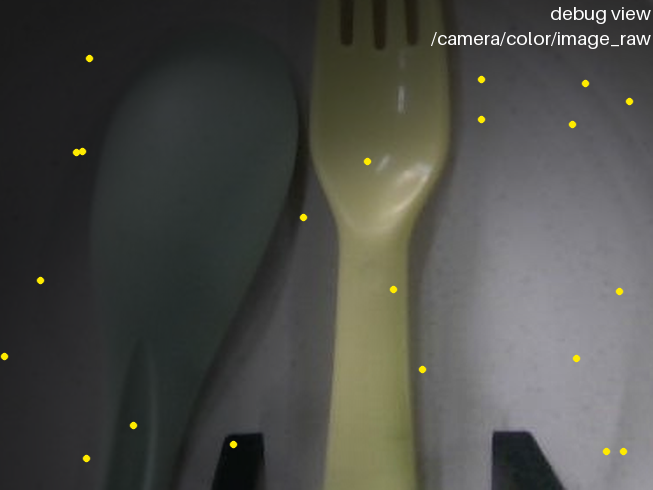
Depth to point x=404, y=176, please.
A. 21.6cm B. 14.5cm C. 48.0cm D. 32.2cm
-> B. 14.5cm
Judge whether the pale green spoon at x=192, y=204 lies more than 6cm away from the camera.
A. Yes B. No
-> A. Yes
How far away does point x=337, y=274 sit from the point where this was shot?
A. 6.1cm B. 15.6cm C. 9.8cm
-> B. 15.6cm
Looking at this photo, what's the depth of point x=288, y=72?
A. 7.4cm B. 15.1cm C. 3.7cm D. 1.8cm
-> B. 15.1cm
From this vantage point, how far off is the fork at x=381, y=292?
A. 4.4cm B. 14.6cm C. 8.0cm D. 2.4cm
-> B. 14.6cm
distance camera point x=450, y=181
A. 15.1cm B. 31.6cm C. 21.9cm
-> A. 15.1cm
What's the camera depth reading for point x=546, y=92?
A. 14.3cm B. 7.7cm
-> A. 14.3cm
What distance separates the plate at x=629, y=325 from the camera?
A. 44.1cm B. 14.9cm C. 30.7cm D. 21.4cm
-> B. 14.9cm
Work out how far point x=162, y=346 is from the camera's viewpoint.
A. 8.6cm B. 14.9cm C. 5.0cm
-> B. 14.9cm
